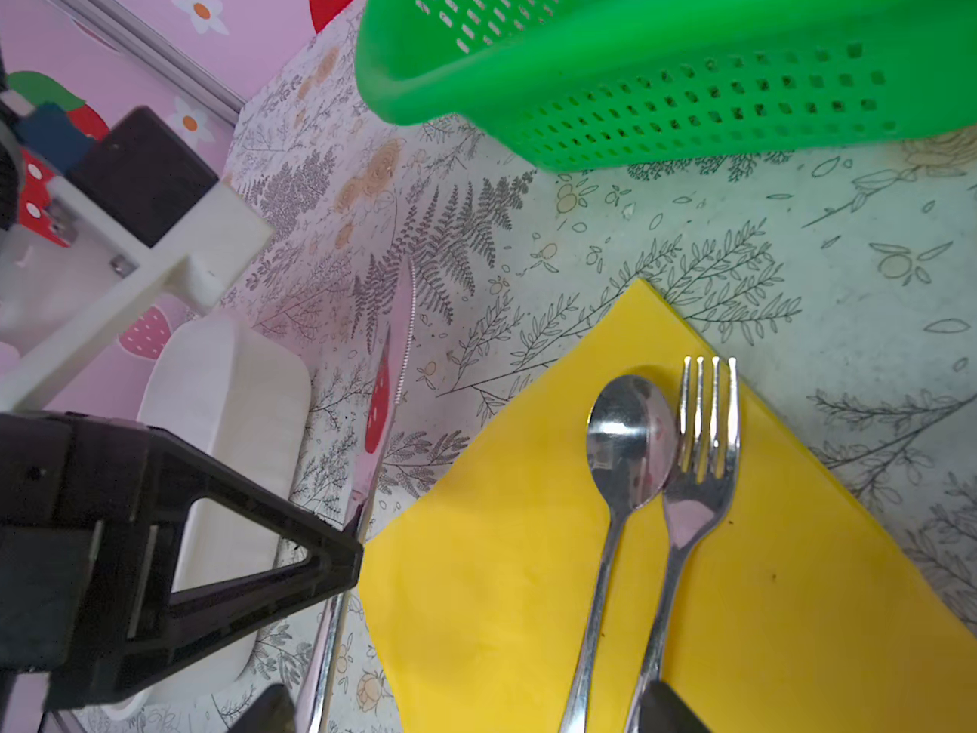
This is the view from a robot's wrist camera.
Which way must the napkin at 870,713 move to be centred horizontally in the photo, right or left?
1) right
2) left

2

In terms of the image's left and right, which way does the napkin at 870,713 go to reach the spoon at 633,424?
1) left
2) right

1

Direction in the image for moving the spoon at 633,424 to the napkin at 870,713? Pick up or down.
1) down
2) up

1

